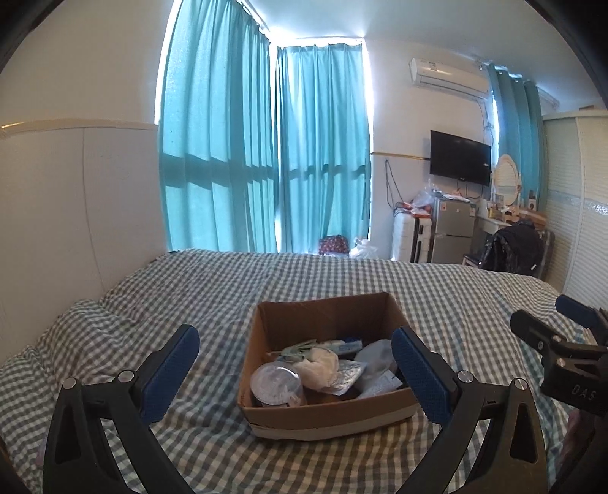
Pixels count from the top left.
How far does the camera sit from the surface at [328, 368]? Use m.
0.29
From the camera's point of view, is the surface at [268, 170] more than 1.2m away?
Yes
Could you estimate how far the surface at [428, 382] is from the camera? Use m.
0.07
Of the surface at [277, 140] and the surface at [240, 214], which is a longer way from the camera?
surface at [277, 140]
